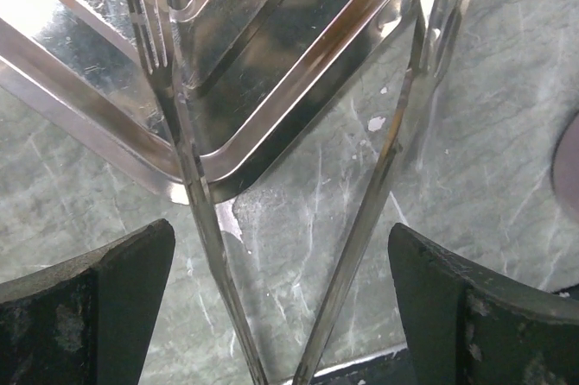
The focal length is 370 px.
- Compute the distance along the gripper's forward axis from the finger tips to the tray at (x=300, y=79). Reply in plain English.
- Around 57 mm forward.
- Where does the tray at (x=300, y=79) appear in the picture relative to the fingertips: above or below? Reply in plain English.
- In the picture, the tray at (x=300, y=79) is above the fingertips.
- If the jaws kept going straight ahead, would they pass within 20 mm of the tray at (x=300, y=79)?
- Nope
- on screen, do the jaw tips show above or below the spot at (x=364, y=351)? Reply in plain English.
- The jaw tips appear above the spot at (x=364, y=351) in the image.
